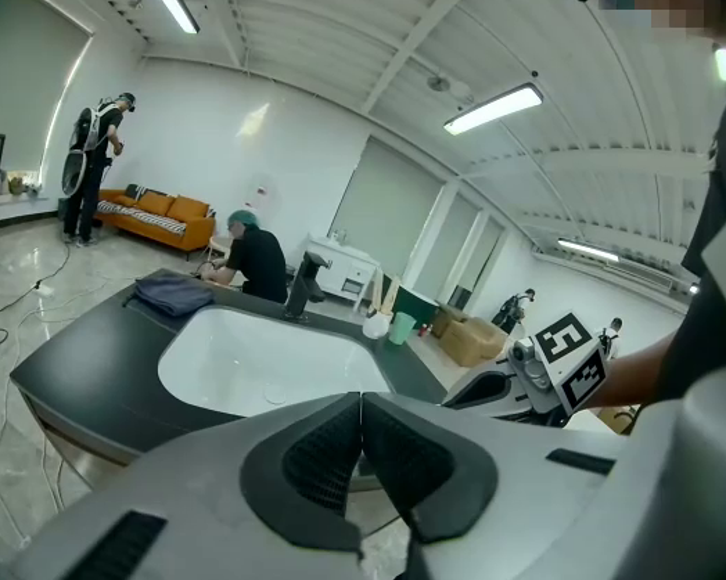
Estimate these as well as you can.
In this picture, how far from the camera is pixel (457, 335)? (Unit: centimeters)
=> 285.2 cm
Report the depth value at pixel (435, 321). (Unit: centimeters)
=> 341.5 cm
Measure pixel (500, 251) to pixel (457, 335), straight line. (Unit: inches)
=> 94.9 in
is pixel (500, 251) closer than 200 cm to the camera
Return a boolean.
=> false
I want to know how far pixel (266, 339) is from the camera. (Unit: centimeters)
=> 49.1 cm
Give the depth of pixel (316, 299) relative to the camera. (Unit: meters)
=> 0.453 m
